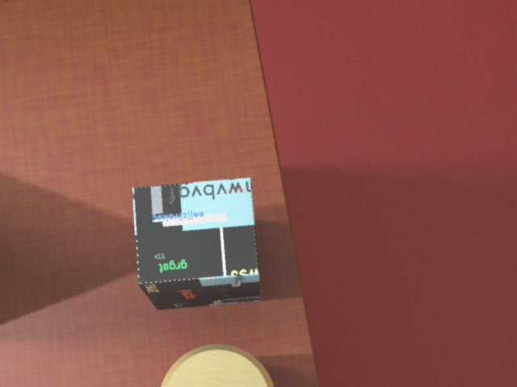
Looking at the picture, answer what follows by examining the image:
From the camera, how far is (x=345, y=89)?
162.2 cm

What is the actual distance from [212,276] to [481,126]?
41.48 inches

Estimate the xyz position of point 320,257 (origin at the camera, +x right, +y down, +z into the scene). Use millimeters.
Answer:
(95, 99, 1556)

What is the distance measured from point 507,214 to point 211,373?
3.374ft

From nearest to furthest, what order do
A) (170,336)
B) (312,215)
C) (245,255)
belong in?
(245,255), (170,336), (312,215)

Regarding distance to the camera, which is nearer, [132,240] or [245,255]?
[245,255]

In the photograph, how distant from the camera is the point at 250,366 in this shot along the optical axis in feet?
2.08

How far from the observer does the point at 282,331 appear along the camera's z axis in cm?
75.0

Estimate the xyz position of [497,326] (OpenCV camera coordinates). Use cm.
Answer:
(36.0, 20.1, 152.9)

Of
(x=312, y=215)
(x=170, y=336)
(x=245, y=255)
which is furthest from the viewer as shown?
(x=312, y=215)

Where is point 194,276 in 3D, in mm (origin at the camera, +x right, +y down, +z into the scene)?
(-40, 53, 637)

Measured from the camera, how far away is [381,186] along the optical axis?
1.58 meters

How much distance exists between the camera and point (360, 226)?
5.142 feet

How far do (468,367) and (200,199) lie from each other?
0.97m

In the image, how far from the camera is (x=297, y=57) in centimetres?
163.6

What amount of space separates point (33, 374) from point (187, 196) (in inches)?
7.90

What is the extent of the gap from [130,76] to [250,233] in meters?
0.22

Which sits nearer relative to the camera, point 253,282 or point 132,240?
point 253,282

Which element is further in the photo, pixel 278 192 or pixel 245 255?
pixel 278 192

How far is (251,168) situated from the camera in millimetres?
780

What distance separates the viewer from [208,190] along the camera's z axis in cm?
65.0

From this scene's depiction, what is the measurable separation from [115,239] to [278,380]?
162mm

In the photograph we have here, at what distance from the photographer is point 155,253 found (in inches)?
25.22
